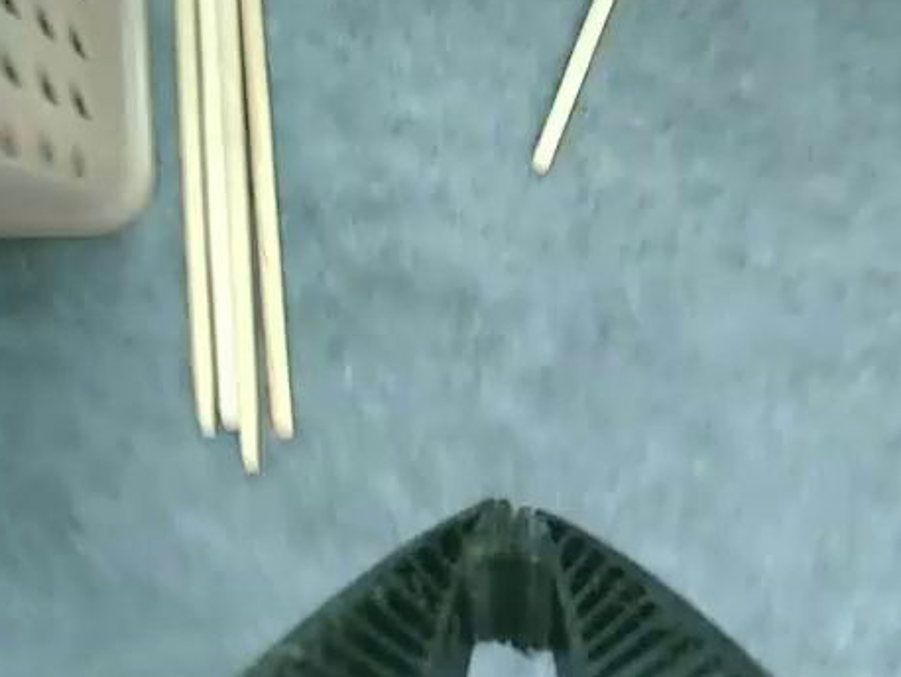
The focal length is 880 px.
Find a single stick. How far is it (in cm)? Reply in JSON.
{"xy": [593, 30], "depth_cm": 26.1}
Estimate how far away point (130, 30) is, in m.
0.257
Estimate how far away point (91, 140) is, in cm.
23.8
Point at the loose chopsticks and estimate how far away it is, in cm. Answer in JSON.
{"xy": [223, 170], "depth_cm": 25.4}
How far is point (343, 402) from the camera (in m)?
0.257
